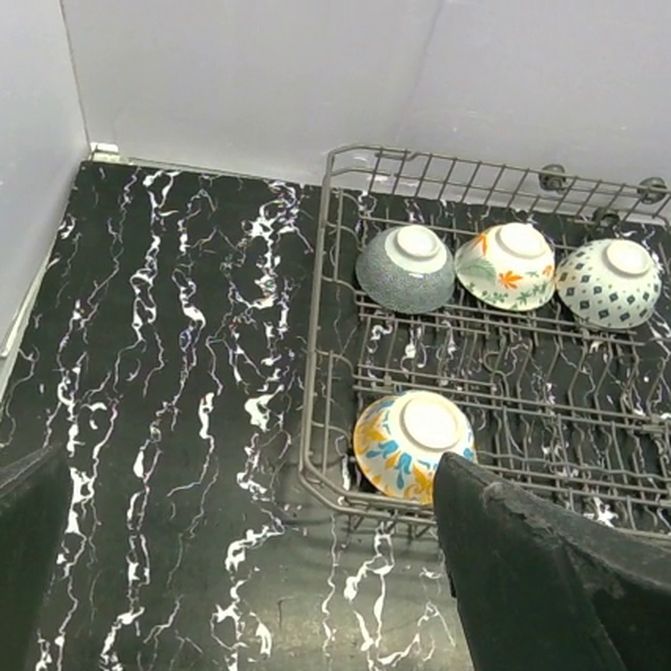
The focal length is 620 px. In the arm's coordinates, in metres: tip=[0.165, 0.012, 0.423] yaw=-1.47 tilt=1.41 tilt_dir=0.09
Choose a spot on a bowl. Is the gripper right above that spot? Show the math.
Bowl: at (403, 436)
Where the gripper would land: (213, 664)
Error right in the image: about 0.159 m
Error up in the image: about 0.184 m
Image right, in the arm's axes = (cos(yaw), sin(yaw)) = (cos(-1.47), sin(-1.47)) = (0.101, -0.995)
Image up, in the arm's axes = (-sin(yaw), cos(yaw)) = (0.995, 0.101)
Move = error right * image right + error up * image up = 0.159 * (0.101, -0.995) + 0.184 * (0.995, 0.101) = (0.199, -0.140) m
Goal = tip + move = (0.165, 0.012) + (0.199, -0.140) = (0.364, -0.128) m
Length of the move = sqrt(0.199^2 + (-0.140)^2) = 0.243 m
Lined up (within 0.02 m)? 0.243 >= 0.02, so no
